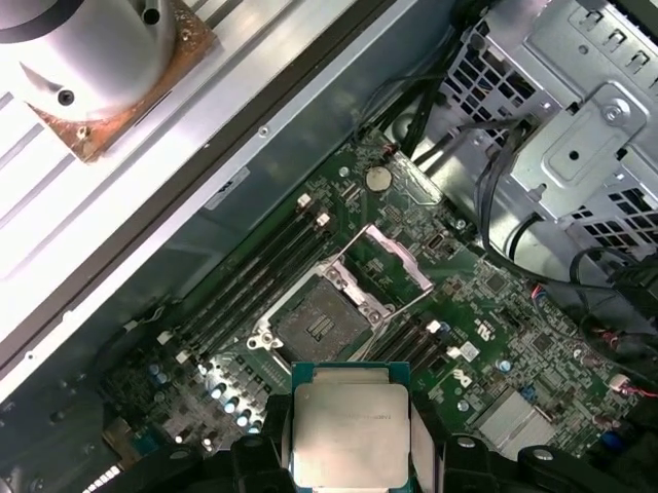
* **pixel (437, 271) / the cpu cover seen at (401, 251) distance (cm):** 3
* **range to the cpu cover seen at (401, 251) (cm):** 31
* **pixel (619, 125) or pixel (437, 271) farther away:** pixel (437, 271)
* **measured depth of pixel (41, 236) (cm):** 34
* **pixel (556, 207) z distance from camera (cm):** 24
